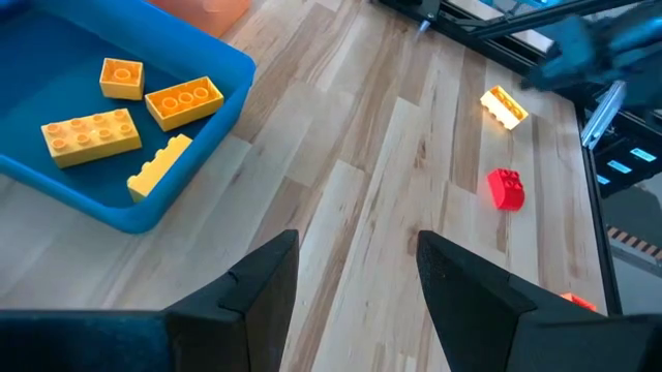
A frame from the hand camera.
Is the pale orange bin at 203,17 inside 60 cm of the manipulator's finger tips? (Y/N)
Y
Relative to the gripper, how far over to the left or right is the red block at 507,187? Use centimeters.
That's 19.8 cm right.
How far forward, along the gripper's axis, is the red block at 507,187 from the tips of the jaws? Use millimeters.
283 mm ahead.
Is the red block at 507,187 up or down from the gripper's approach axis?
For pointing at the red block at 507,187, the required vertical shift in gripper coordinates is down.
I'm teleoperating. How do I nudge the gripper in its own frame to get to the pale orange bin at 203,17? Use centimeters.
Move the gripper 15.5 cm left, 10.9 cm up and 31.2 cm forward.
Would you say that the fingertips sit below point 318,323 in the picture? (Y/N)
N.
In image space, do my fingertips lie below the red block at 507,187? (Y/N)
Y.
